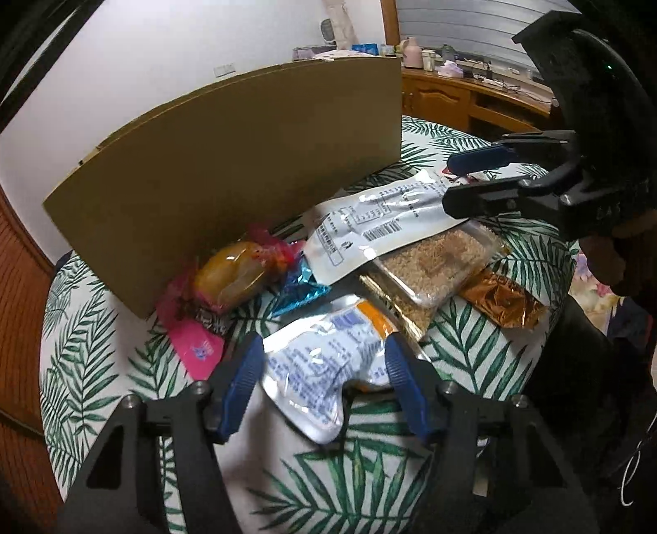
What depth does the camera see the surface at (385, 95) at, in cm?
19.5 cm

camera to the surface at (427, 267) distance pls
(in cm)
14.1 cm

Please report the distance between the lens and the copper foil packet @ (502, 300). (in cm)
12.4 cm

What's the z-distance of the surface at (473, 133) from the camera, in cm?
110.7 cm

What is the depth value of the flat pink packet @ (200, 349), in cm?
13.8 cm

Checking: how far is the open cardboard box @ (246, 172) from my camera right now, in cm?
15.9 cm

